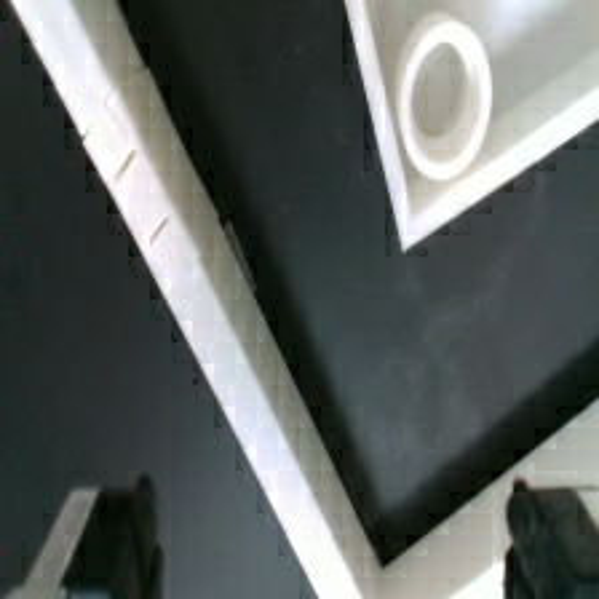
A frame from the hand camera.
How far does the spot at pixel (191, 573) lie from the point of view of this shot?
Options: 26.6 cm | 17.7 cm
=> 26.6 cm
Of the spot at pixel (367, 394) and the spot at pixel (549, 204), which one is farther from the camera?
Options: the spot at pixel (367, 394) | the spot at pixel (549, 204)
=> the spot at pixel (367, 394)
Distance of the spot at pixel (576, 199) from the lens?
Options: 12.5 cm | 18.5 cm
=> 18.5 cm
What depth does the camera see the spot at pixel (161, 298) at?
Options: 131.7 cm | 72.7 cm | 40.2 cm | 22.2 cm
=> 22.2 cm
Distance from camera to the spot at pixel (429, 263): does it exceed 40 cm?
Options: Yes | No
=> No
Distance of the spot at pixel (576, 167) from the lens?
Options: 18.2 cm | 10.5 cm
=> 18.2 cm
